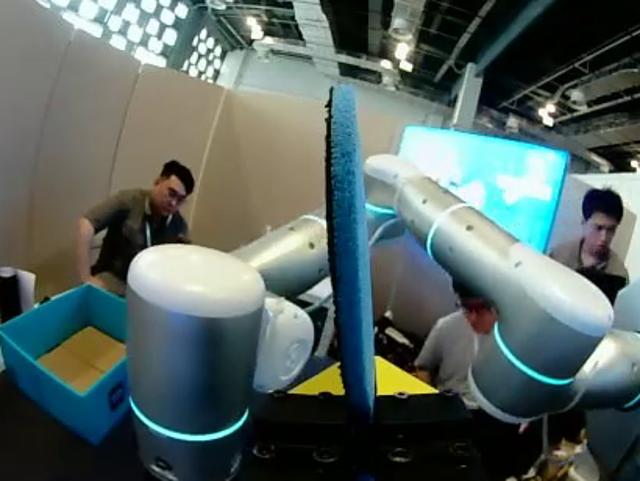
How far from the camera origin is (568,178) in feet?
5.838

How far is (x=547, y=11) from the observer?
2.815 m

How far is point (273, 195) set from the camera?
8.141 feet

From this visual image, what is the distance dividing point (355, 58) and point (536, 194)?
6092 millimetres

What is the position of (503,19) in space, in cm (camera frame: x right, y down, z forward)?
(260.8, -332.5, 353.5)

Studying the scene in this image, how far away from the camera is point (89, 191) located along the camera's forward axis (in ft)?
6.492

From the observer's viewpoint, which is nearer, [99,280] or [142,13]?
[99,280]

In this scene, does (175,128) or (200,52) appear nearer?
(175,128)

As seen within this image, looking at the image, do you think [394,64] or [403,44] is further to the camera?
[394,64]

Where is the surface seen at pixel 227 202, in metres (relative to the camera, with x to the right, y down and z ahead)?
(-0.753, -0.301, 2.582)

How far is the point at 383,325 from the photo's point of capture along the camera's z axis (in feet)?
6.184

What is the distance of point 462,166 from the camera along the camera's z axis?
5.556ft

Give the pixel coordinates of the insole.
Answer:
(348, 303)

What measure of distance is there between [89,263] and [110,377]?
3.649ft

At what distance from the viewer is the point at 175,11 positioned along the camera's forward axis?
15.355 feet

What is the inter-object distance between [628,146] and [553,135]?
78.18 inches

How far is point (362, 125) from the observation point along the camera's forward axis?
227.3cm

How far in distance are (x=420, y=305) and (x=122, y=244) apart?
6.180 feet
